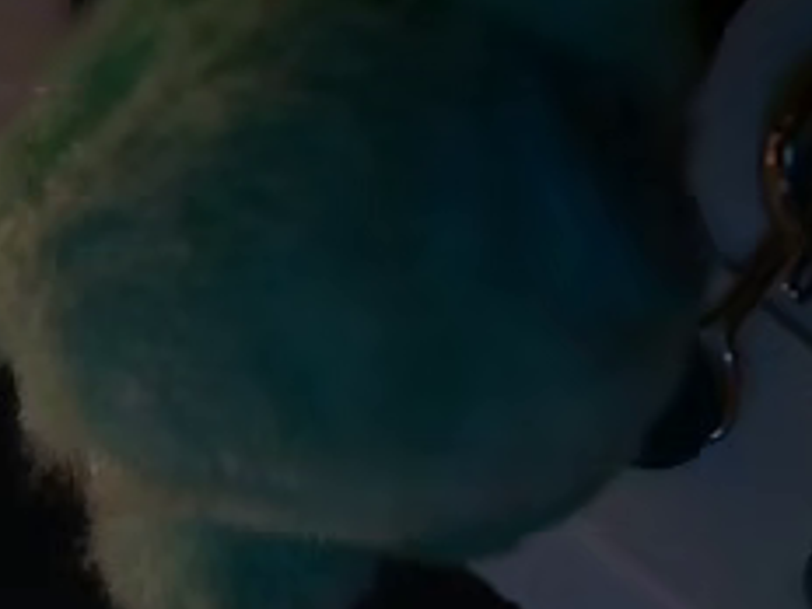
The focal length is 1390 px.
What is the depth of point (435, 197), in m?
0.060
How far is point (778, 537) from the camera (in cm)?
20.5
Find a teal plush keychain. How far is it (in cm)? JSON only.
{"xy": [327, 260], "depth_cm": 6.1}
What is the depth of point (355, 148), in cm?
6.1
